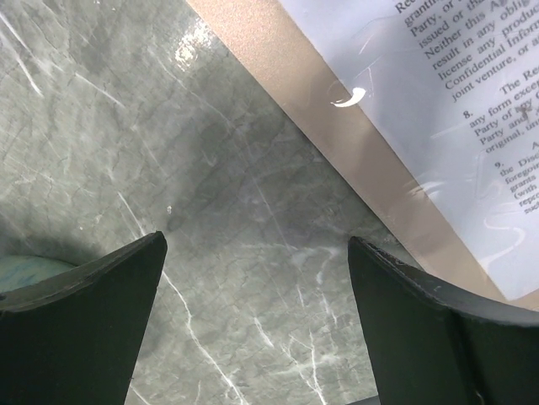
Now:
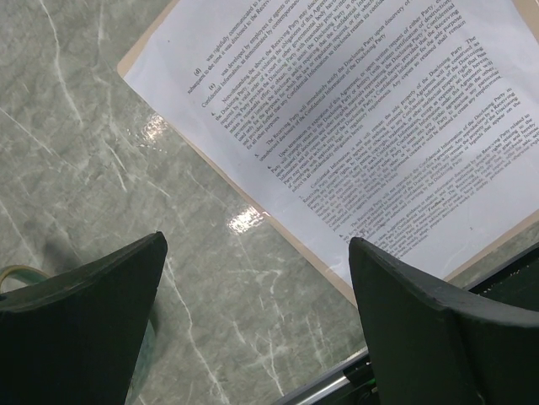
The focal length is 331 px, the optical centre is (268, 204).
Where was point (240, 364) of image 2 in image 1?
[266, 370]
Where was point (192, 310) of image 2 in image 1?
[189, 299]
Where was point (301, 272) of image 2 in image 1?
hidden
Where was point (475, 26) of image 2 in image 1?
out of view
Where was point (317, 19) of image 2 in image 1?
out of view
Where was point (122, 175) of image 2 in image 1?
[25, 60]
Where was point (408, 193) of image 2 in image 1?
out of view
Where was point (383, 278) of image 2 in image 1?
on the gripper
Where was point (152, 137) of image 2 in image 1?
out of view
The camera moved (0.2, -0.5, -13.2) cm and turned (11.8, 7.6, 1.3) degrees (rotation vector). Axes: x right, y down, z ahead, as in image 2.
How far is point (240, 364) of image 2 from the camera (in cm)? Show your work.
Match in image 1: (266, 370)
Lens distortion: small
Without the rotation = (266, 370) rotated by (-11.8, -7.6, -1.3) degrees = (223, 470)
Disparity in y = 470 - 364 = 106 px
Pixels from centre = 470 - 204 = 266 px
Depth = (focal length * move down - pixels from centre * move ahead) / disparity = (331 * (-0.5) - 266 * (-13.2)) / 106 = (-165.5 - (-3511.2)) / 106 = 3345.7 / 106 = 31.6 cm
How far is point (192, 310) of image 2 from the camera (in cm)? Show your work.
Match in image 1: (189, 299)
Lens distortion: small
Without the rotation = (189, 299) rotated by (-11.8, -7.6, -1.3) degrees = (134, 388)
Disparity in y = 388 - 310 = 78 px
Pixels from centre = 388 - 204 = 184 px
Depth = (focal length * move down - pixels from centre * move ahead) / disparity = (331 * (-0.5) - 184 * (-13.2)) / 78 = (-165.5 - (-2428.8)) / 78 = 2263.3 / 78 = 29.0 cm
